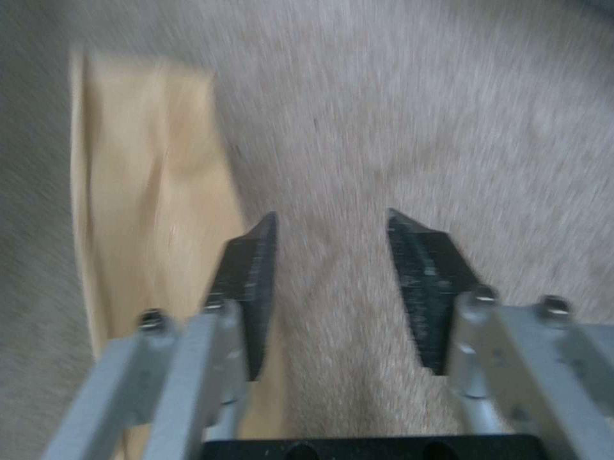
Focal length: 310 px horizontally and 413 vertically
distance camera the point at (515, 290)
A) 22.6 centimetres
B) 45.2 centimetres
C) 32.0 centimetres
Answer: A
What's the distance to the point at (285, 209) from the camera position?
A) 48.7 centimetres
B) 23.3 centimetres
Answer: B
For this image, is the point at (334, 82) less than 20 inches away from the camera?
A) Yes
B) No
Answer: A
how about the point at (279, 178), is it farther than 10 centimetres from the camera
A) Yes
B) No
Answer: A
